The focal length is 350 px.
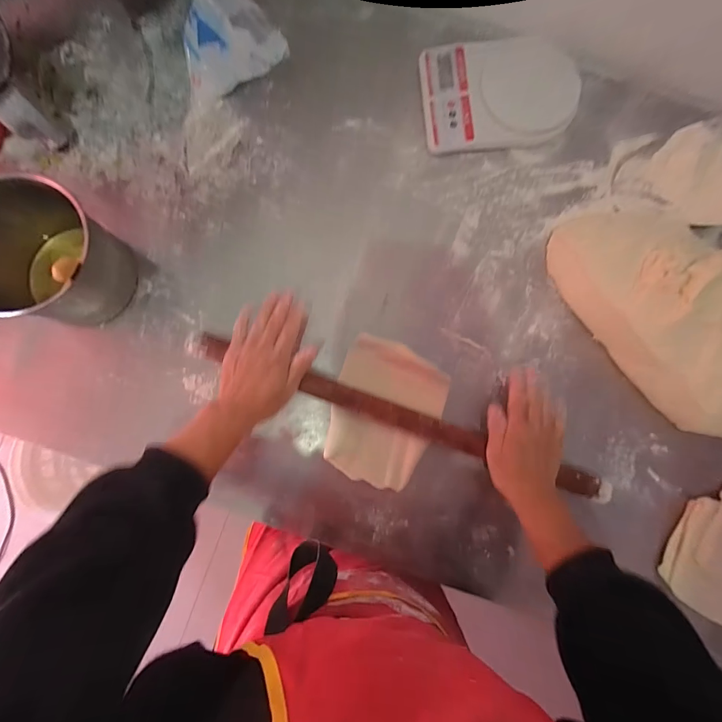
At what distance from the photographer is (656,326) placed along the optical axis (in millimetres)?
432

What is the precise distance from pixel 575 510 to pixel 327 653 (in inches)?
16.06

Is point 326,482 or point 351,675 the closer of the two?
point 351,675

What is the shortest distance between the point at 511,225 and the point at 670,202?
0.237 meters

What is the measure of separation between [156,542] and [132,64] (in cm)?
62.2

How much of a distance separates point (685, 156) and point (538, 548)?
1.887ft

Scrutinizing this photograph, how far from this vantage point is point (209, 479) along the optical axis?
336 millimetres

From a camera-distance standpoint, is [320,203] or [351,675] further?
[320,203]

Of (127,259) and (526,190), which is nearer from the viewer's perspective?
(127,259)

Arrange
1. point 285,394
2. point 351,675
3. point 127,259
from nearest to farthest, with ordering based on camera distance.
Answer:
point 351,675, point 285,394, point 127,259

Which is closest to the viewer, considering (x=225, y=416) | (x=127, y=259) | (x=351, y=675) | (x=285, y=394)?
(x=351, y=675)

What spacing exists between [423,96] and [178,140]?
14.09 inches

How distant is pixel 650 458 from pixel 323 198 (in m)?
0.588

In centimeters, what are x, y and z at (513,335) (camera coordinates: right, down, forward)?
(21.5, -3.5, 48.7)

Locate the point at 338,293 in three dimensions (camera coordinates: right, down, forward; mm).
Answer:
(-32, -94, 482)

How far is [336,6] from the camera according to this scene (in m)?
0.512

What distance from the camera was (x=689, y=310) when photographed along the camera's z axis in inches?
16.35

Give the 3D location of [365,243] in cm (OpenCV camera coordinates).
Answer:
(0.6, -16.7, 49.0)

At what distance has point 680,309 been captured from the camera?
0.418 m

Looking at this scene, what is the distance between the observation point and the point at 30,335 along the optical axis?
451 millimetres

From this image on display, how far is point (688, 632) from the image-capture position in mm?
297

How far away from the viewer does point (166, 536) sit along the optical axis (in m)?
0.300

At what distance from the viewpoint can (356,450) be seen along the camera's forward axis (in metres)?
0.448
